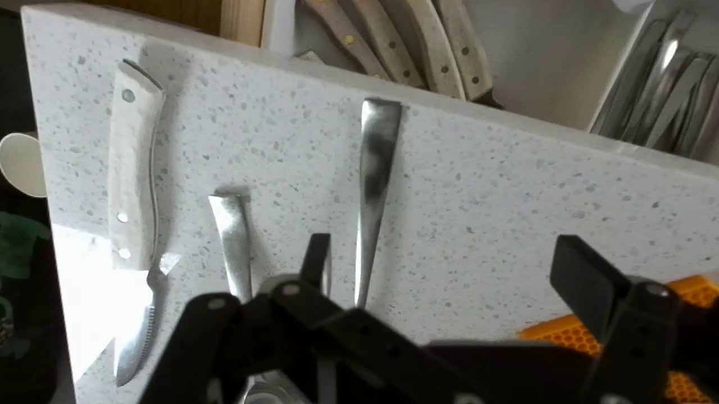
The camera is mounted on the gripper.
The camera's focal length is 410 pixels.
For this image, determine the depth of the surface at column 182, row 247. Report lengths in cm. 23.7 cm
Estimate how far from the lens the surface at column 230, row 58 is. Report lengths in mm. 187 mm
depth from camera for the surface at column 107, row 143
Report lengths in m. 0.211 m
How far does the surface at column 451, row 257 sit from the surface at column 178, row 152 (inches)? 6.0 in
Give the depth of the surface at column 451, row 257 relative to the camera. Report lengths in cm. 22.5 cm
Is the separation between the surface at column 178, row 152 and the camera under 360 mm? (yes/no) yes
